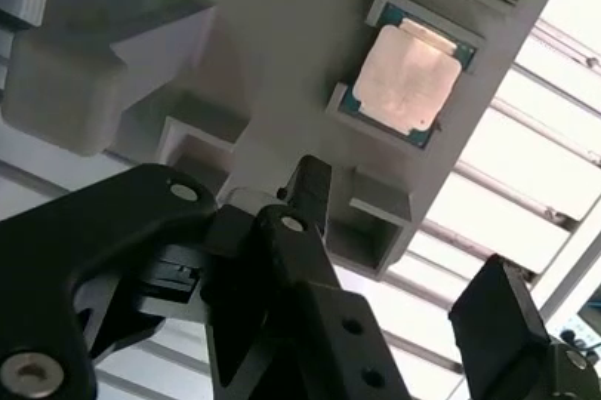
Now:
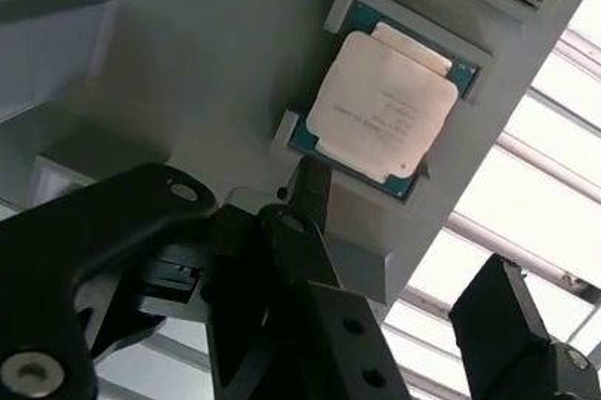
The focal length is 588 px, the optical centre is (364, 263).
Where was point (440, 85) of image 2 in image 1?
[448, 62]
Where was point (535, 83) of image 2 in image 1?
[517, 60]
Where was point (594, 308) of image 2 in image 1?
[570, 235]
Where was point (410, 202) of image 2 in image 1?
[427, 150]
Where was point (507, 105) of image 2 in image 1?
[497, 77]
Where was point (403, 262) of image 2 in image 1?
[422, 199]
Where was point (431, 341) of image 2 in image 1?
[444, 264]
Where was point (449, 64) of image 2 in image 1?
[454, 46]
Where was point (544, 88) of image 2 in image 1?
[524, 63]
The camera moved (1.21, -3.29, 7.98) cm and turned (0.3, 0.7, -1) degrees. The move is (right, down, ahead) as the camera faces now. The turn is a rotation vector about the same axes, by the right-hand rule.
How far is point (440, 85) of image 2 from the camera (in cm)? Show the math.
In image 1: (448, 62)
Lens distortion: small
Corrected for the turn = (448, 62) rotated by (-0.3, -0.7, 1) degrees = (444, 67)
Parallax in y = 67 - 85 = -18 px
Pixels from centre = 67 - 263 = -196 px
Depth = (focal length * move down - pixels from centre * move ahead) / parallax = (588 * (-3.29) - (-196) * 7.98) / (-18) = (-1934.52 - (-1564.08)) / (-18) = -370.44 / (-18) = 20.6 cm
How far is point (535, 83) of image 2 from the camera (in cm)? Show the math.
In image 1: (517, 60)
Lens distortion: small
Corrected for the turn = (517, 60) rotated by (-0.3, -0.7, 1) degrees = (513, 67)
Parallax in x = 513 - 535 = -22 px
Pixels from centre = 513 - 364 = 149 px
Depth = (focal length * move right - pixels from centre * move ahead) / parallax = (588 * 1.21 - 149 * 7.98) / (-22) = (711.48 - 1189.02) / (-22) = -477.54 / (-22) = 21.7 cm
